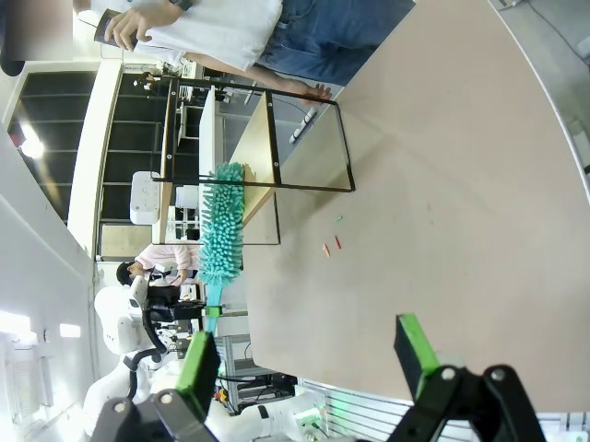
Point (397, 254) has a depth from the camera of 0.50m.
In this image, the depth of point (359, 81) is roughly 0.59m.
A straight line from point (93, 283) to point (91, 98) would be 3.75m long.
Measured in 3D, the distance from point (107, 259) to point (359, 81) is 6.43m.
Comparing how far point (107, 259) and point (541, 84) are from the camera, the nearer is point (541, 84).
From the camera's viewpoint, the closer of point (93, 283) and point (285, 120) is point (285, 120).
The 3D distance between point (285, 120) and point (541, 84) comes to 2.44m.
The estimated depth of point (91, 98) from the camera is 5.55m.
